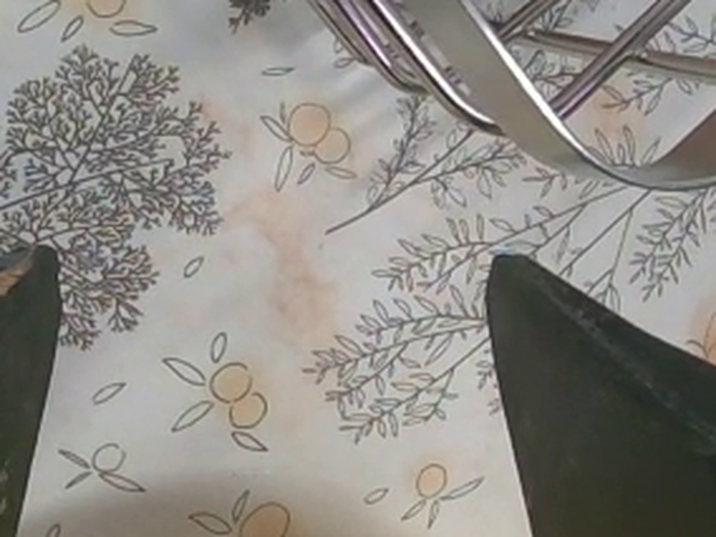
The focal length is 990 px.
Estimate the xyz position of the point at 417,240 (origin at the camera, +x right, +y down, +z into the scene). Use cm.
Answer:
(1.4, -0.7, 23.7)

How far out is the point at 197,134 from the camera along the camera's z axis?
0.696ft

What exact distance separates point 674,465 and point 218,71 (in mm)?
149

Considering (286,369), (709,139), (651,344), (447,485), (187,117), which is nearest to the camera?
(651,344)

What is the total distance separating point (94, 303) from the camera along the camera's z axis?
21.1 centimetres

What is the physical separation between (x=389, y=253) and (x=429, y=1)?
0.417 ft

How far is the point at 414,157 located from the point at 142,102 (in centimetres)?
6.5

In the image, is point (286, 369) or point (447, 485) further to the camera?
point (447, 485)

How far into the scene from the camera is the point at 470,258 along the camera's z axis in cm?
24.3

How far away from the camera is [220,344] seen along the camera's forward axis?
0.22m

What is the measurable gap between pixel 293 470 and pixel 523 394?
0.368 feet

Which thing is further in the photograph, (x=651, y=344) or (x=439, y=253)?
(x=439, y=253)

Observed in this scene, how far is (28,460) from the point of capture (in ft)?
0.45

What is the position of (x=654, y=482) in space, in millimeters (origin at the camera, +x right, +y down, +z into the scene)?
(26, 18, 91)

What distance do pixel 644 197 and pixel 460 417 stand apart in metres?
0.07

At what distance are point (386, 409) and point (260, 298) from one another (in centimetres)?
4.3

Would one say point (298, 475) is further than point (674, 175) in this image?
Yes

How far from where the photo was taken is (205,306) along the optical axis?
0.724ft

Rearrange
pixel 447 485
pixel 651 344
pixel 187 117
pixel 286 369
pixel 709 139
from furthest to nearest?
pixel 447 485 → pixel 286 369 → pixel 187 117 → pixel 709 139 → pixel 651 344

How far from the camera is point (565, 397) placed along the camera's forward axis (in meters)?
0.12

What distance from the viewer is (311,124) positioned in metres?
0.22

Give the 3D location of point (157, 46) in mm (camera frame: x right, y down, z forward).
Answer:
(-43, -47, 205)

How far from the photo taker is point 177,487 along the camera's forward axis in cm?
22.7
